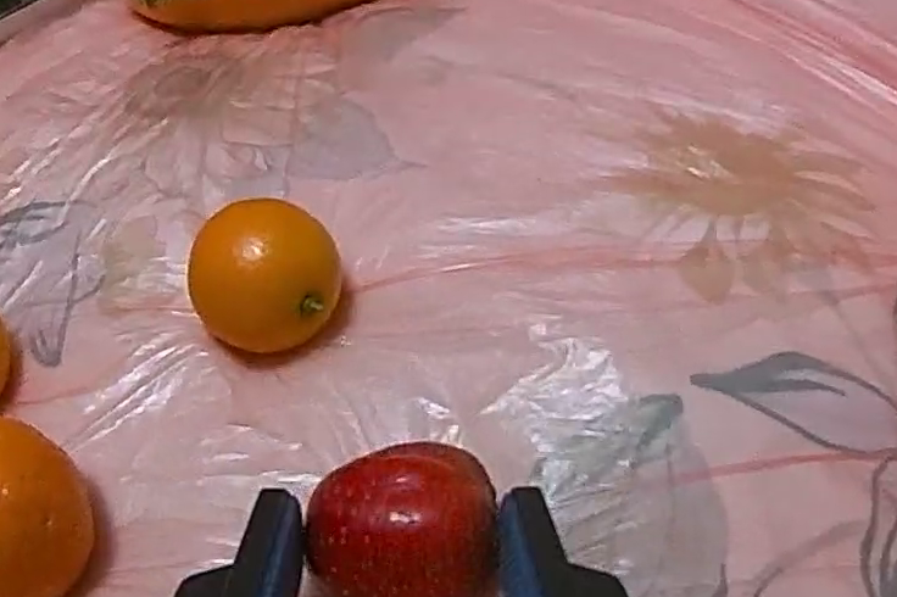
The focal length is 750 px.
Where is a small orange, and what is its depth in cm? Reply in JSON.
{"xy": [265, 274], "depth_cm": 16.8}
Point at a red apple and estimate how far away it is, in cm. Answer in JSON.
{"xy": [402, 534], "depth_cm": 11.3}
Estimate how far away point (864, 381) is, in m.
0.156
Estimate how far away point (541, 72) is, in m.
0.244
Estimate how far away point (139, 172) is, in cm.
23.4
